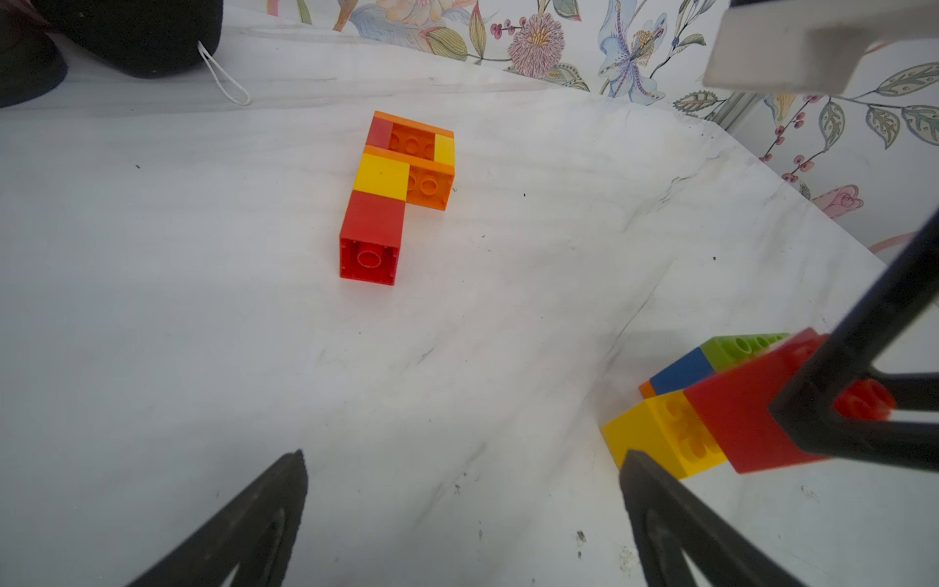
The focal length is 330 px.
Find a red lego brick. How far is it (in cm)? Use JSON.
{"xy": [373, 225], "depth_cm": 18.1}
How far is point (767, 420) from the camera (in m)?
0.108
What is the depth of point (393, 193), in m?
0.202
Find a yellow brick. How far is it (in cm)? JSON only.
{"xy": [383, 174], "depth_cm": 21.1}
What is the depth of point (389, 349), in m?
0.175
